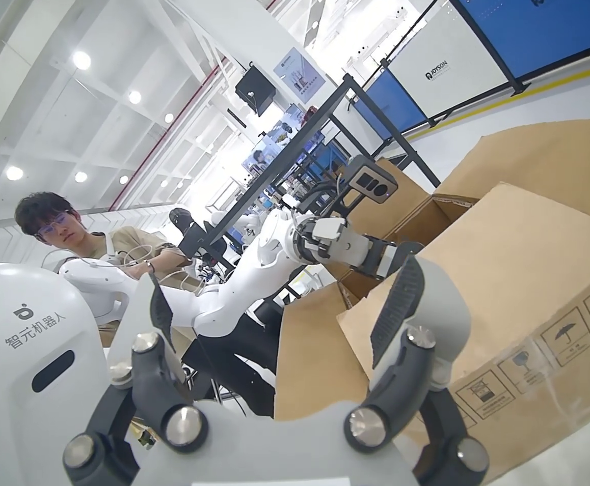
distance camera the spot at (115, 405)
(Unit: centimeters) 6.8
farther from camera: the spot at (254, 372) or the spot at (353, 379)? spot at (254, 372)
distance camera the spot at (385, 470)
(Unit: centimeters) 5.0
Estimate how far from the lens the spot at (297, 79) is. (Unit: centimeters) 350.1
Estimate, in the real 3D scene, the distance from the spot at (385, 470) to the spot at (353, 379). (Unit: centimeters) 22.6
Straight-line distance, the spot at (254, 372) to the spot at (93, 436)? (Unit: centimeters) 124.7
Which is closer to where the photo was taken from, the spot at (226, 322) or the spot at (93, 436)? spot at (93, 436)
